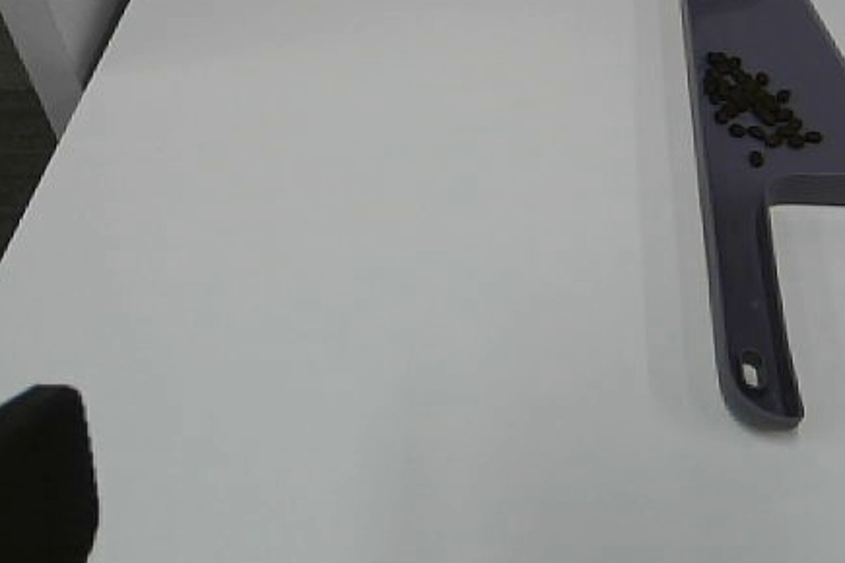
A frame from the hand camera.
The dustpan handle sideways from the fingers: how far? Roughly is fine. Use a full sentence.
Lining my fingers up with the dustpan handle takes a sideways move of 5 inches right.
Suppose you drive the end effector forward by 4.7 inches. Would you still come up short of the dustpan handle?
yep
